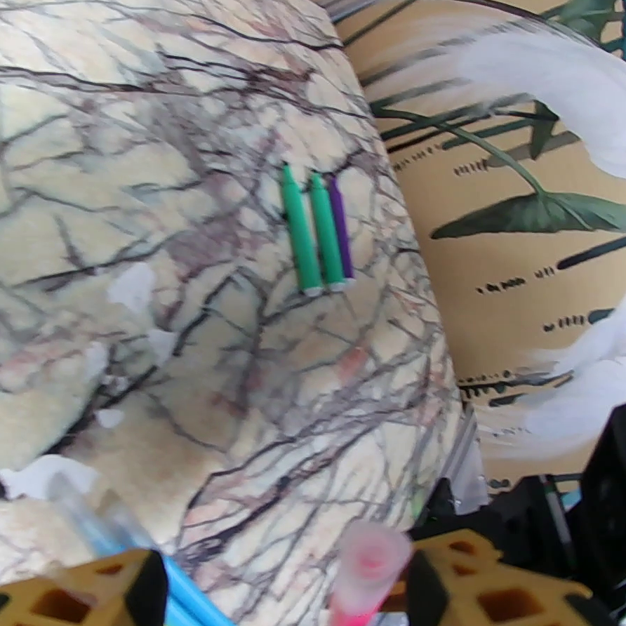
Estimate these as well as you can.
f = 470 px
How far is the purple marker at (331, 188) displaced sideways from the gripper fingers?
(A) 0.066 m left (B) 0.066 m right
(B) 0.066 m right
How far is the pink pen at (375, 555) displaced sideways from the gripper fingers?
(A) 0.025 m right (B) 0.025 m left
(A) 0.025 m right
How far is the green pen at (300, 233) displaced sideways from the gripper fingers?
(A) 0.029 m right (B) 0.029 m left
(A) 0.029 m right
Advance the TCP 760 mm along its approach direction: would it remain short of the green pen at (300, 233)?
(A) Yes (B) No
(B) No
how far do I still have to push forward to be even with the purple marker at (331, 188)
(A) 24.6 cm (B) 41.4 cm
(B) 41.4 cm
